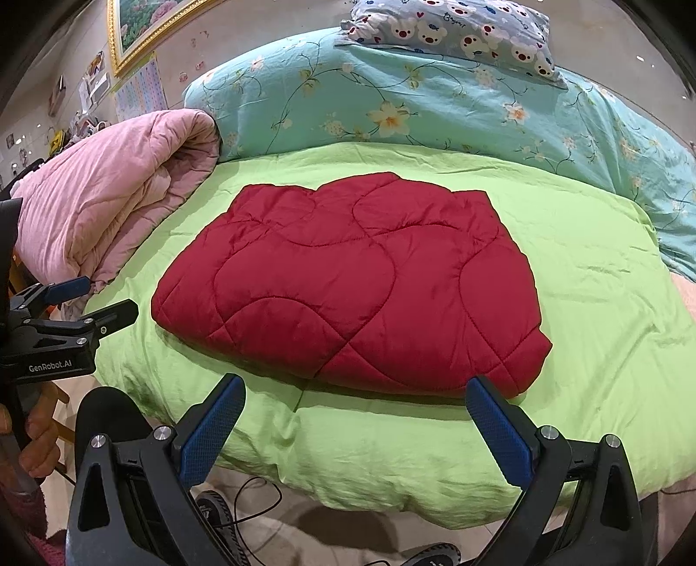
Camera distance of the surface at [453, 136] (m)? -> 0.551m.
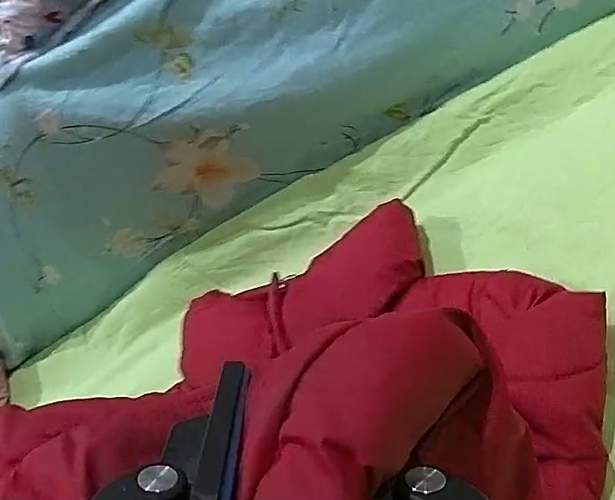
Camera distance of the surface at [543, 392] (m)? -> 0.240m.
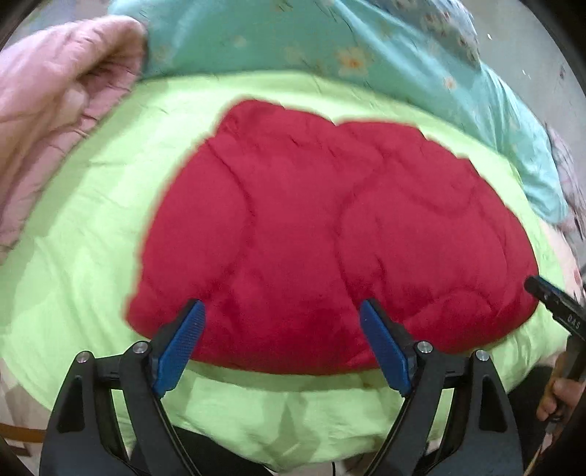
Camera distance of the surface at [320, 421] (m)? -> 0.163m.
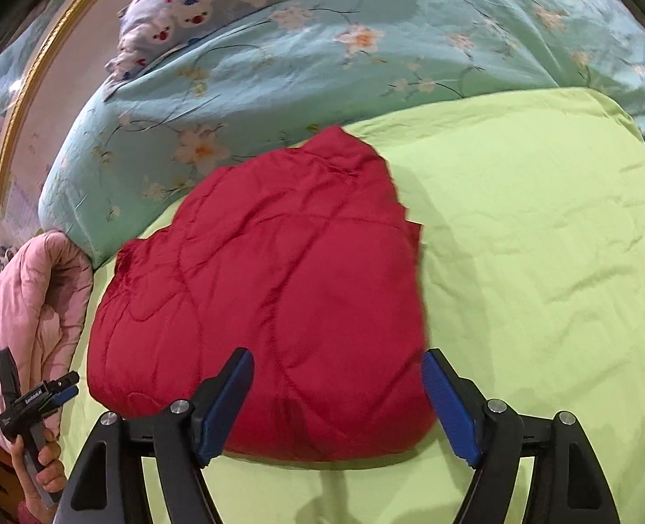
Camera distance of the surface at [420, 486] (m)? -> 0.121m.
